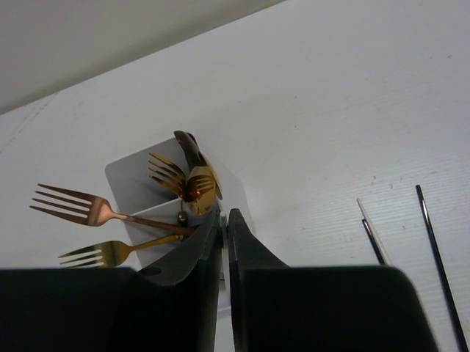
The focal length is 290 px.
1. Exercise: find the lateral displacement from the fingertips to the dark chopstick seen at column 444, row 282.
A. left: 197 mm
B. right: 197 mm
B
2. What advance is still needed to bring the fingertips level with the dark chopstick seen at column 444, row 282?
14 mm
